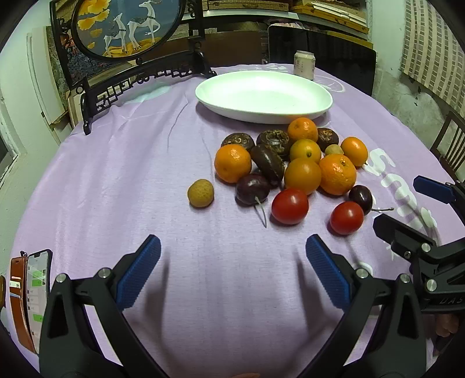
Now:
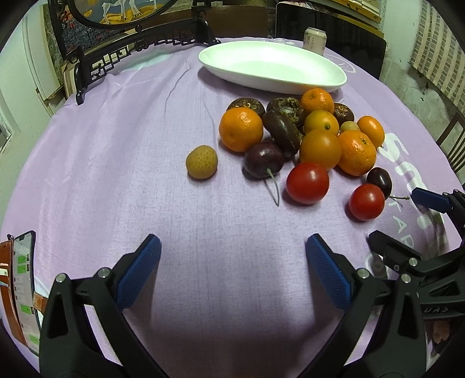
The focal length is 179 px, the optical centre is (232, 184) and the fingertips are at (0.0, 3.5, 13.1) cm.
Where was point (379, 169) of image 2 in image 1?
[359, 187]
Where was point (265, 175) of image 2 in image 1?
[254, 202]
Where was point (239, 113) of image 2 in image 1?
[230, 150]
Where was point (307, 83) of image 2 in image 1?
[292, 113]
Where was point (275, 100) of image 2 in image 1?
[264, 133]
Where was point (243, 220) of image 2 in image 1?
[237, 240]
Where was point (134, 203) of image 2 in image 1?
[144, 227]
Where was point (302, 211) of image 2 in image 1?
[287, 231]
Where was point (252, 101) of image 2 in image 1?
[243, 136]
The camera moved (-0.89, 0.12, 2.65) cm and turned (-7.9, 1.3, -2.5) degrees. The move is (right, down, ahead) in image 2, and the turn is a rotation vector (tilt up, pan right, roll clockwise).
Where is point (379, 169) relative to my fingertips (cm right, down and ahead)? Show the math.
Same point in image 1: (359, 187)
Lens distortion: too large to triangulate
Estimated depth ≈ 12.0 cm
Right of the camera ≈ 13.1 cm
Down from the camera ≈ -1.3 cm
Offset = (right, down, depth) - fingertips = (13.1, -1.3, 12.0) - (0.0, 3.5, 13.1) = (13.1, -4.8, -1.1) cm
Between the fingers? no
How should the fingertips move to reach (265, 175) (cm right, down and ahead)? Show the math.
Same point in image 1: (254, 202)
Lens distortion: small
Corrected for the turn = (254, 202) rotated by (7.9, -1.3, 2.5) degrees = (250, 178)
Parallax in x = 250 - 265 = -15 px
Pixels from centre = 250 - 232 = 18 px
Depth = (focal length * move right - pixels from centre * move ahead) / parallax = (179 * (-0.89) - 18 * 2.65) / (-15) = (-159.31 - 47.7) / (-15) = -207.01 / (-15) = 13.8 cm
Right of the camera = (x - centre x) * depth / focal length = (265 - 232) * 13.8 / 179 = 2.5 cm
Down from the camera = (y - centre y) * depth / focal length = (175 - 184) * 13.8 / 179 = -0.7 cm
Offset = (right, down, depth) - fingertips = (2.5, -0.7, 13.8) - (0.0, 3.5, 13.1) = (2.5, -4.2, 0.7) cm
Between the fingers? no
